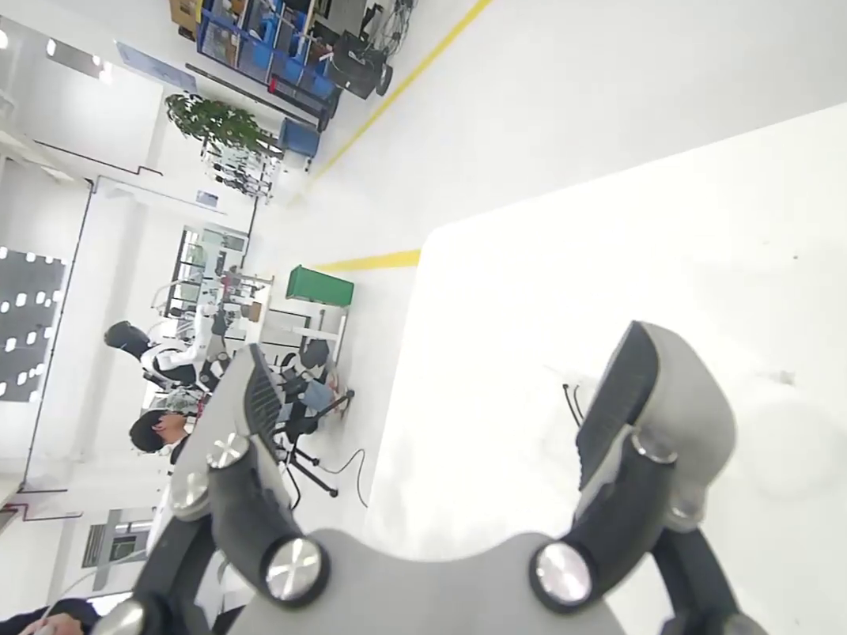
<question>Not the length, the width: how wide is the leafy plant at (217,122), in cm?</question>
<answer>Roughly 60cm</answer>
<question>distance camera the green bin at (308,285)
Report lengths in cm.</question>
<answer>Roughly 265cm</answer>
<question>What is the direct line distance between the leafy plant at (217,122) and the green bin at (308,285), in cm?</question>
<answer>Roughly 355cm</answer>
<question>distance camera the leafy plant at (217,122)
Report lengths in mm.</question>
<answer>Roughly 4583mm</answer>
